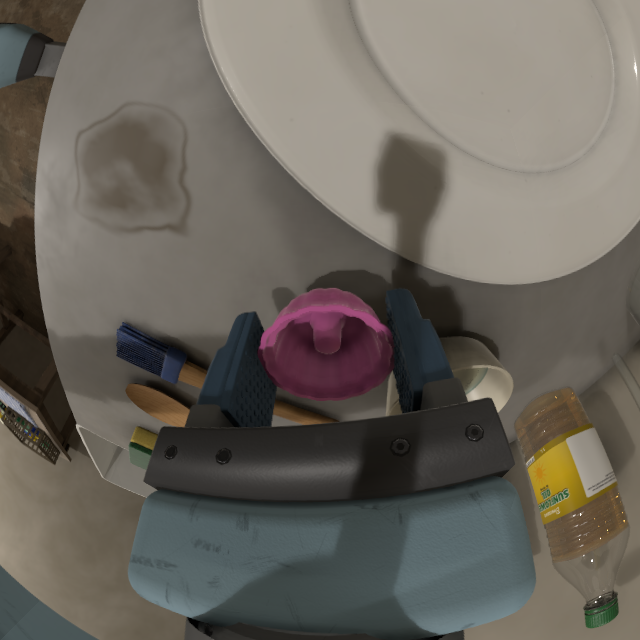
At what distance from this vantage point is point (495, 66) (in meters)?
0.071

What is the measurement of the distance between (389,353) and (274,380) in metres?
0.054

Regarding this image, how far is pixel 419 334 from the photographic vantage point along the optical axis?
90mm

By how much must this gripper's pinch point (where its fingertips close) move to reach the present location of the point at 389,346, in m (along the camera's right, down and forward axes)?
(0.026, 0.005, -0.015)

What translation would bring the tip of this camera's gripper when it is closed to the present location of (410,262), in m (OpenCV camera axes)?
(0.046, -0.037, 0.016)

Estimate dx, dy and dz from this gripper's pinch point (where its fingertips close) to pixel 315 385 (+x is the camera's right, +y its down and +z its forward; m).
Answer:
(-0.006, 0.026, 0.005)

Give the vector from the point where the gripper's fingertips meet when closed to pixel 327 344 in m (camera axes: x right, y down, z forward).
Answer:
(0.000, 0.005, -0.006)

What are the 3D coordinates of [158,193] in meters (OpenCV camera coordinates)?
(-0.085, -0.066, 0.121)

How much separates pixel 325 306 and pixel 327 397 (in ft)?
0.183

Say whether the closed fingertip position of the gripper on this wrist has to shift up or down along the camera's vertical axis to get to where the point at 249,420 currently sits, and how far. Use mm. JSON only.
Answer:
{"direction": "down", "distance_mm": 31}

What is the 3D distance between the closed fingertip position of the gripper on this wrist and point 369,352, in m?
0.023

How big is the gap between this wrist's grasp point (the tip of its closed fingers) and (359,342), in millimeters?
21

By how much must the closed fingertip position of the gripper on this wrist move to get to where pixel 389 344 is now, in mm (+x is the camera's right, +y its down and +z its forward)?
(26, 4, -17)

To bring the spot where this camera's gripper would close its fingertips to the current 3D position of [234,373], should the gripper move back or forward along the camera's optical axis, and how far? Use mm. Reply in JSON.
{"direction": "back", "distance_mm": 36}

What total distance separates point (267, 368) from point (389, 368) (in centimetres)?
5.4

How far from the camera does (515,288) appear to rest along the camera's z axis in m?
0.154

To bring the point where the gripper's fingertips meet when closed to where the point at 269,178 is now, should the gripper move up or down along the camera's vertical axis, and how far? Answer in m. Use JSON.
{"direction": "up", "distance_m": 0.072}

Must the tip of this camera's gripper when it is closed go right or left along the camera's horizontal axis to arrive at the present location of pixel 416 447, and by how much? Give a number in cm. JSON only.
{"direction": "right", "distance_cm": 1.8}

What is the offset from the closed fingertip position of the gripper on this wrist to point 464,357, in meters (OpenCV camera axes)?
(0.079, 0.016, 0.015)

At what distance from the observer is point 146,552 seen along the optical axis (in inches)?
1.64
